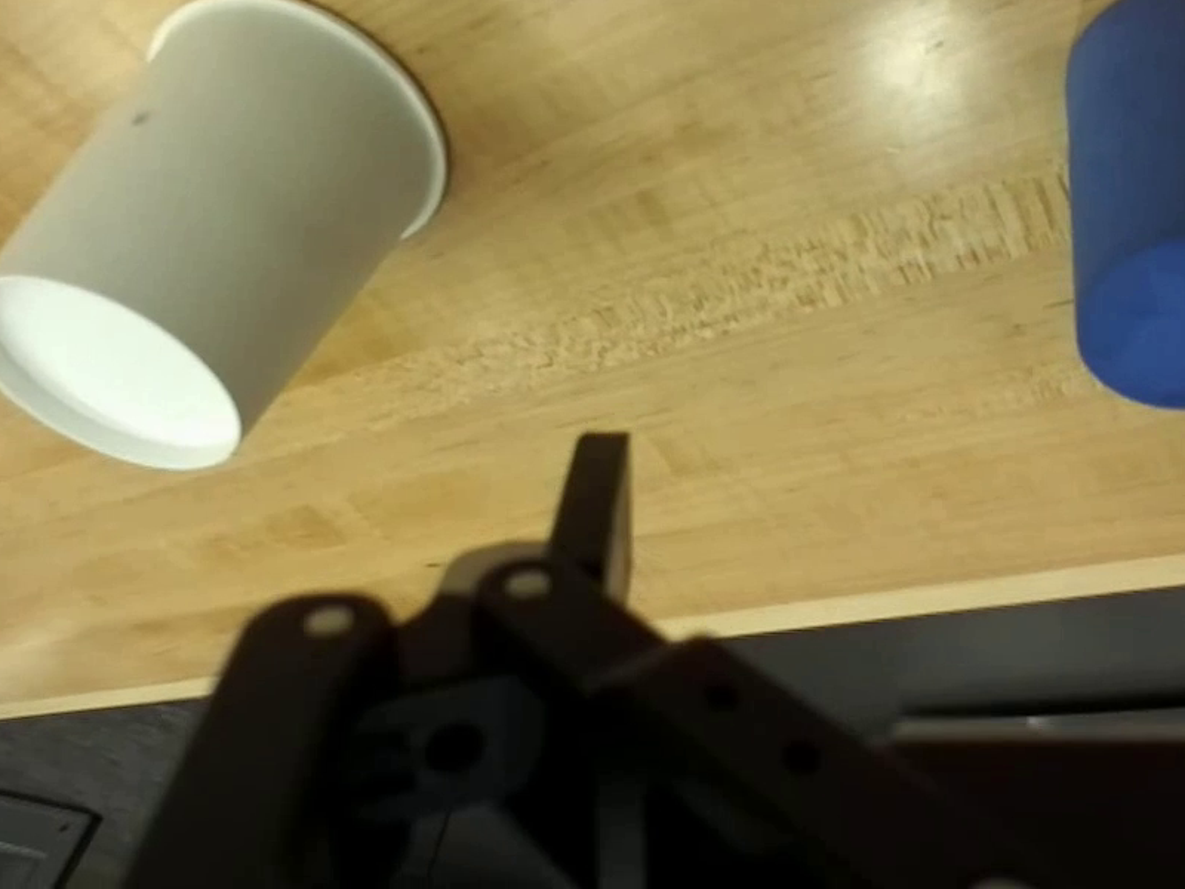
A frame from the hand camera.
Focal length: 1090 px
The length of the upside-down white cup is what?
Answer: Approx. 111 mm
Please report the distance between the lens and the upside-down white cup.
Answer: Approx. 218 mm
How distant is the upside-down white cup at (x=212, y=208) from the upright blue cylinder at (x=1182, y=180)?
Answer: Approx. 181 mm
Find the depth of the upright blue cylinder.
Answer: Approx. 166 mm
